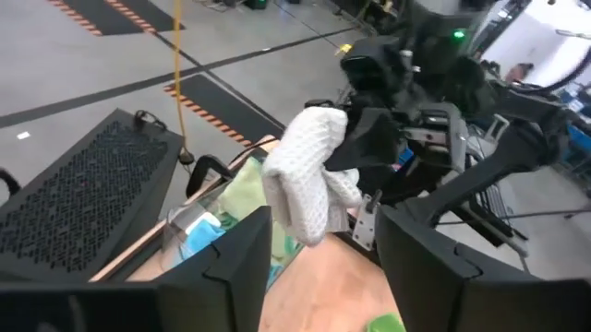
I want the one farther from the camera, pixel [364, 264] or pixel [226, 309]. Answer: Pixel [364, 264].
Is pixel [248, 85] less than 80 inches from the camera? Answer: No.
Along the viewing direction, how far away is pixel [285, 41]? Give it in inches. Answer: 158.9 inches.
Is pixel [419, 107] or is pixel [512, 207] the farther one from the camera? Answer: Pixel [512, 207].
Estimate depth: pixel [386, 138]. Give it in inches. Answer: 11.3 inches.
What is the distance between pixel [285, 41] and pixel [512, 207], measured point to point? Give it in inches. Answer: 142.5 inches.
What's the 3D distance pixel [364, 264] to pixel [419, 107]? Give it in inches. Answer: 17.7 inches.
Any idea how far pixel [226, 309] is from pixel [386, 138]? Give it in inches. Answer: 10.1 inches.
